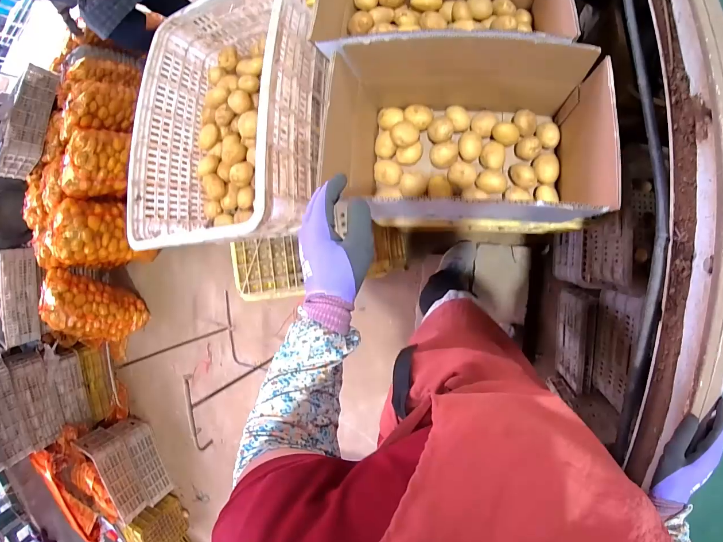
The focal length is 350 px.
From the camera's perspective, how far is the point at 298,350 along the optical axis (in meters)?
0.334

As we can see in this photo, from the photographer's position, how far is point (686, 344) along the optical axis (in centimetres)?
31.9

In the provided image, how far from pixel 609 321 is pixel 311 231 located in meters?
0.898

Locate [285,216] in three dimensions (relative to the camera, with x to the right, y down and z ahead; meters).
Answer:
(-0.137, -0.096, 0.610)

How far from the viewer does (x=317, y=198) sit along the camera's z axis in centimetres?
37.0

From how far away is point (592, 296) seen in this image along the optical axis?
93.1 centimetres

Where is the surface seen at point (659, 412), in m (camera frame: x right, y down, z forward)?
(0.423, 0.210, 0.345)

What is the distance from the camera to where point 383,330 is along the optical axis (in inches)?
53.74

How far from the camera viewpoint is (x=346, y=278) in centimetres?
34.9

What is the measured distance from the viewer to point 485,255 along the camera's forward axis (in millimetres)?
1210

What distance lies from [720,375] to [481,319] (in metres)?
0.468

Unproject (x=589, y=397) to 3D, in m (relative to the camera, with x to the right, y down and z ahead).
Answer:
(0.701, 0.403, 0.890)

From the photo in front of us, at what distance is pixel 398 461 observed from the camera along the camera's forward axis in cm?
22.1

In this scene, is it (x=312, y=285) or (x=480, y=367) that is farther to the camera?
(x=480, y=367)

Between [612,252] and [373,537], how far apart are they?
34.12 inches

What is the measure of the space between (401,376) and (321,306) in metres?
0.217

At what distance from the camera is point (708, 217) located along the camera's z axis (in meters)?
0.277

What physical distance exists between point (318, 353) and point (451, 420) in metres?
0.142

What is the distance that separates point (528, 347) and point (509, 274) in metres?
0.325
